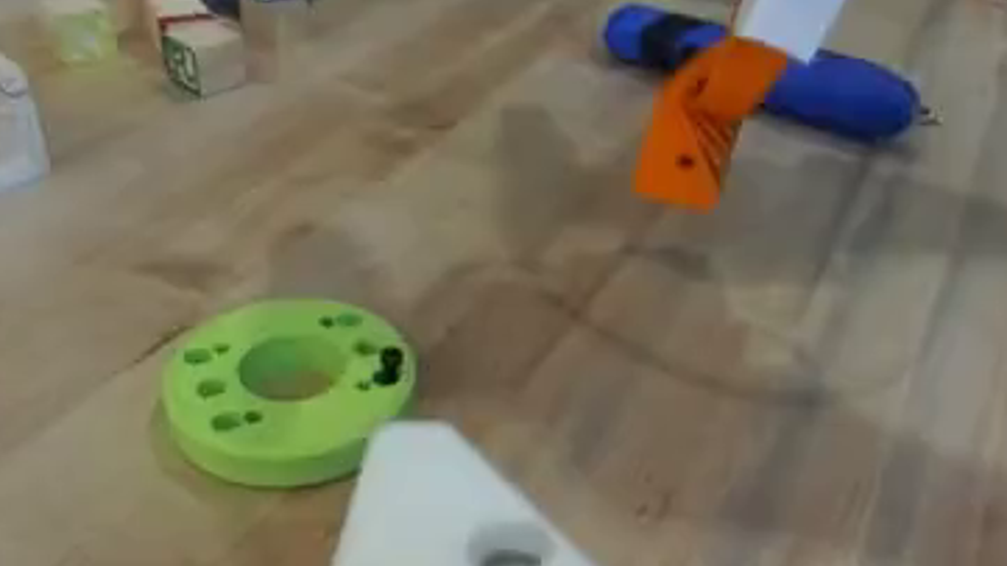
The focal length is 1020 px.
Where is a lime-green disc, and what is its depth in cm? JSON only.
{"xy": [291, 375], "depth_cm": 39.4}
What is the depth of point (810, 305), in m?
0.485
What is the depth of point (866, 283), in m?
0.507
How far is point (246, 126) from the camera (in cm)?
54.6
